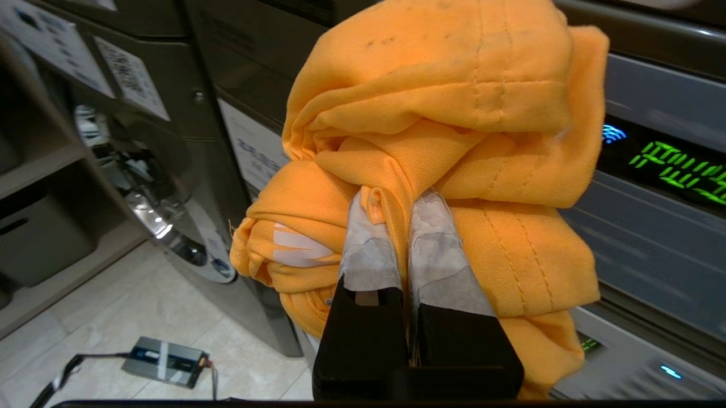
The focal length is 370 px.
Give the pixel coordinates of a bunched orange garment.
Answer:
(454,113)

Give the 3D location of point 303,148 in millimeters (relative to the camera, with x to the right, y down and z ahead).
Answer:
(-26, -24, 160)

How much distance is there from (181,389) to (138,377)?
13.7 cm

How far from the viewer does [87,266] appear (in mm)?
1282

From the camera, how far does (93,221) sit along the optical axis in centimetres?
143.1

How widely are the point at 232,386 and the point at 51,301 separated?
0.698 metres

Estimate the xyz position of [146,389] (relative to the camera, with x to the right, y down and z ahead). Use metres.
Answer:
(-0.618, 0.525, 1.031)

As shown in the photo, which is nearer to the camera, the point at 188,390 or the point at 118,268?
the point at 188,390

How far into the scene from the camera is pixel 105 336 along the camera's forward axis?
3.665ft

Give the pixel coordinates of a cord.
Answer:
(70,369)

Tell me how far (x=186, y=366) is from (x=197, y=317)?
0.145m

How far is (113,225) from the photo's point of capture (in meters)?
1.415

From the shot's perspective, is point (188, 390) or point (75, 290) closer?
point (188, 390)

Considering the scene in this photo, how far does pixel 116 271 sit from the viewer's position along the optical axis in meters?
1.283

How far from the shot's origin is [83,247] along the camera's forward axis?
1.291m

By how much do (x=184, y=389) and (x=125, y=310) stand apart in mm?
341

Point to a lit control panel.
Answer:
(669, 164)

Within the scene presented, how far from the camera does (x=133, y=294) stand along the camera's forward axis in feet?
3.985

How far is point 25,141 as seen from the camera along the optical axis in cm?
109.6
